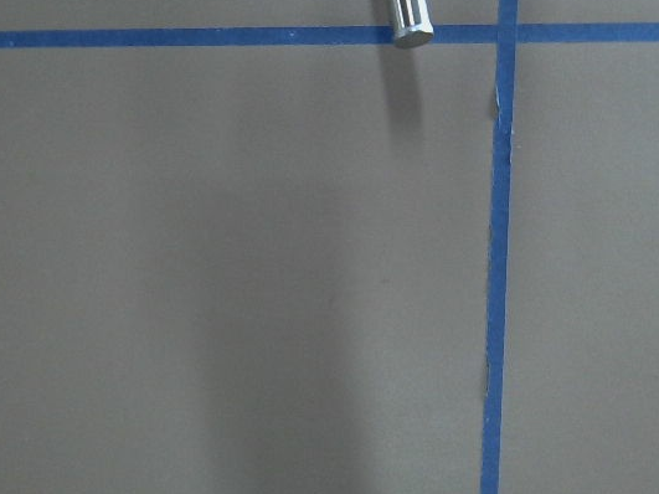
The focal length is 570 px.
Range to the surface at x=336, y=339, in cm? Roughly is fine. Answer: roughly 34 cm
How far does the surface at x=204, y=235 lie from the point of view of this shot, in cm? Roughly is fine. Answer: roughly 34 cm
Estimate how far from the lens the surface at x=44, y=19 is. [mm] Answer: roughly 334 mm
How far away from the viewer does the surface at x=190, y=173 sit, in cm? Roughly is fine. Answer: roughly 33 cm
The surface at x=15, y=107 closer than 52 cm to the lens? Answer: yes
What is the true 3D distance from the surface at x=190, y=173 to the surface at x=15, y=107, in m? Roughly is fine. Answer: roughly 0.11 m
